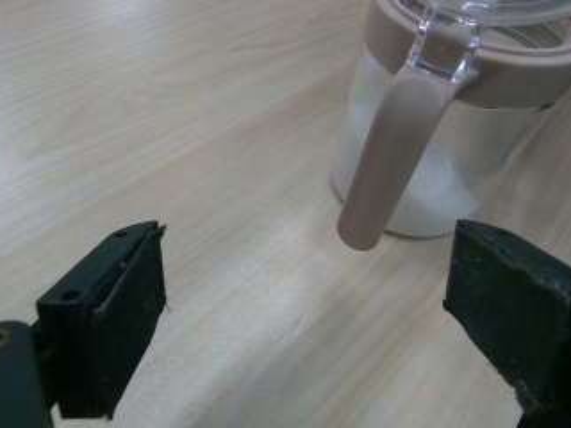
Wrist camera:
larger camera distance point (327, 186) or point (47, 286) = point (327, 186)
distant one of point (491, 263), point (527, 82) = point (527, 82)
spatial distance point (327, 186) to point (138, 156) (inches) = 4.1
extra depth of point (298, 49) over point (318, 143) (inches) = 2.9
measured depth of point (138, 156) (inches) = 8.2
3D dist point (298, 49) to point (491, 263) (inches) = 10.4
